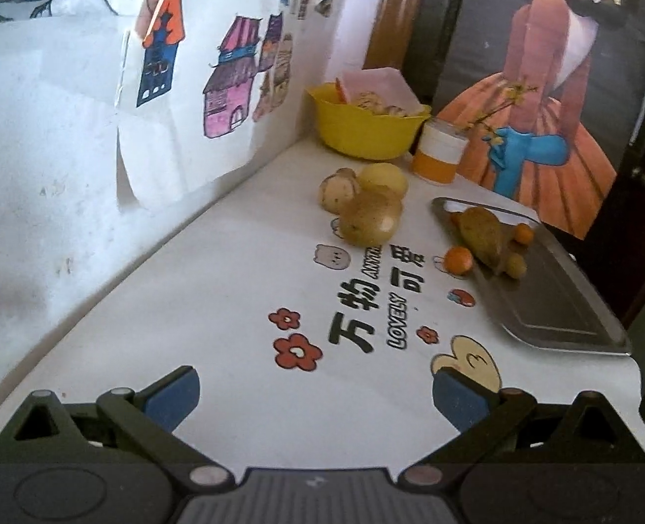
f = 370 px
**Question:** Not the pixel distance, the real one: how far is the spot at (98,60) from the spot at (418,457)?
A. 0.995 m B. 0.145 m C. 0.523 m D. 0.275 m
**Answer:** D

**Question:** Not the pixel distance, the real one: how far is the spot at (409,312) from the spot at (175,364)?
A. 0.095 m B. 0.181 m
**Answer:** B

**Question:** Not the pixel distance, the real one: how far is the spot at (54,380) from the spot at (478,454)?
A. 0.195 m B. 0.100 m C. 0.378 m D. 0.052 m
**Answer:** A

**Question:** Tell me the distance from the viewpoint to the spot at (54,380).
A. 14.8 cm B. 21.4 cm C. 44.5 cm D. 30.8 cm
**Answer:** A

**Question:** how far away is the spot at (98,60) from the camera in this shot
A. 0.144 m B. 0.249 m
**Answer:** A

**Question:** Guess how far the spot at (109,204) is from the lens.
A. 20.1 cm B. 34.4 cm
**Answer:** A

